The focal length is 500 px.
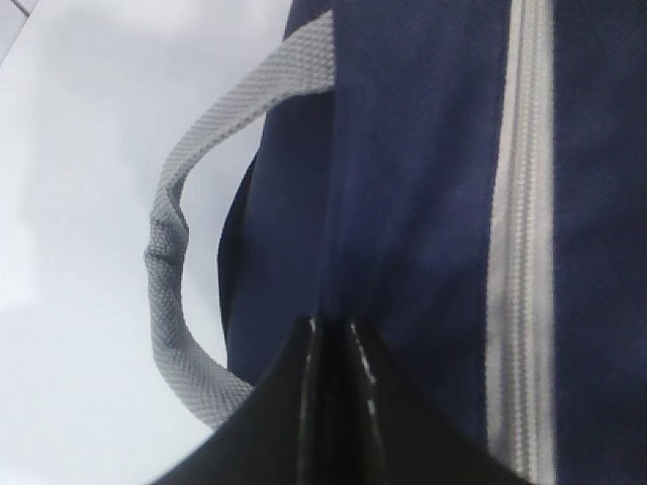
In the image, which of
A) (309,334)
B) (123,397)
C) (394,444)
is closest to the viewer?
(394,444)

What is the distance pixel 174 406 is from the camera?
0.962 feet

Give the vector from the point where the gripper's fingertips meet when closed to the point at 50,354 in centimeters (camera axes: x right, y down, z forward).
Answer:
(-16.9, 4.3, 18.5)

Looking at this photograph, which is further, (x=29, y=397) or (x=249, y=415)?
(x=29, y=397)

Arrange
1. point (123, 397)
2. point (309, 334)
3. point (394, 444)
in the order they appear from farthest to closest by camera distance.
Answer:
1. point (123, 397)
2. point (309, 334)
3. point (394, 444)

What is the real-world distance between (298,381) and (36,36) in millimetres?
368

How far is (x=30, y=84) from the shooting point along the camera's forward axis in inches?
13.58

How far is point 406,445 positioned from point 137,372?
0.876ft

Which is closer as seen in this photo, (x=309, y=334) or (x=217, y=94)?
(x=309, y=334)

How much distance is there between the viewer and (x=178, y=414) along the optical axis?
292mm

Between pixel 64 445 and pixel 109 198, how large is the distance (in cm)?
15.0

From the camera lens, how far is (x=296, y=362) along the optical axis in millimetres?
94

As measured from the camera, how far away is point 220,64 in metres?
0.339

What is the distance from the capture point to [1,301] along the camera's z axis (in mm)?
313

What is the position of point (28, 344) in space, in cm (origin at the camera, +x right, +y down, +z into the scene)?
(-18.0, 7.2, 30.7)

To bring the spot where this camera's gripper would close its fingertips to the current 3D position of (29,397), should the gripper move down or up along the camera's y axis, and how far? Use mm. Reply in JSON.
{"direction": "down", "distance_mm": 68}

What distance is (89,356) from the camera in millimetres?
303

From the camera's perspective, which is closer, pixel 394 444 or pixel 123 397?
pixel 394 444

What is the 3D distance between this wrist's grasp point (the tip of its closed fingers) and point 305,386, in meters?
0.035

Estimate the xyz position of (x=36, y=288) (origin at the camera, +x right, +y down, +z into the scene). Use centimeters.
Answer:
(-17.9, 3.9, 31.3)

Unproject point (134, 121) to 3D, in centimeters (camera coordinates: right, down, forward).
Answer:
(-12.6, -7.0, 33.4)

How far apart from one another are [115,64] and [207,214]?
0.128m

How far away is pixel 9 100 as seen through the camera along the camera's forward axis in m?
0.343

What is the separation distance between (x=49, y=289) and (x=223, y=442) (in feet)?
0.948

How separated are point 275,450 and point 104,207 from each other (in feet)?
0.954

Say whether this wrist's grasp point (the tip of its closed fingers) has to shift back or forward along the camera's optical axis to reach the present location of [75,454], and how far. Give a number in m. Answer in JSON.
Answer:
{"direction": "forward", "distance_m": 0.175}

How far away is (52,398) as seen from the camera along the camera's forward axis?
302 millimetres
